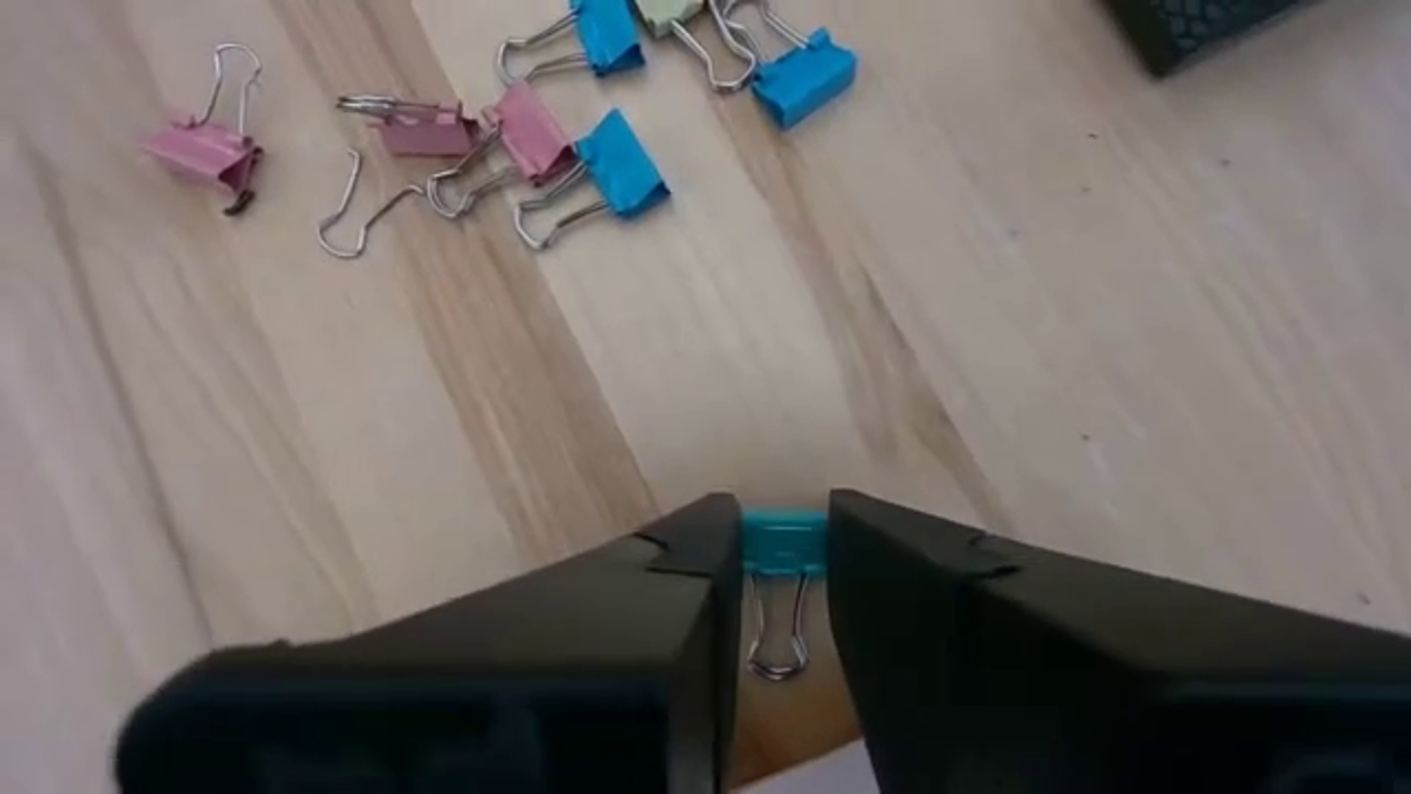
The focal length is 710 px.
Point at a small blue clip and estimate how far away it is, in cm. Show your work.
Pixel: (801, 80)
Opposite edges: (764, 105), (844, 50)
Span in the image = √((844 - 764)² + (105 - 50)²) = 97 px
Real span ≈ 1.5 cm
Distance from the camera = focal length × real span / span in the image = 710 × 1.5 / 97 = 11.0 cm
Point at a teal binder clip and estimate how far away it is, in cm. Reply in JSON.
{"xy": [785, 532], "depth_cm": 10.1}
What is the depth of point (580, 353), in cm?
11.2
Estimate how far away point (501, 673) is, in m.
0.034
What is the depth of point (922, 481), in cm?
10.8
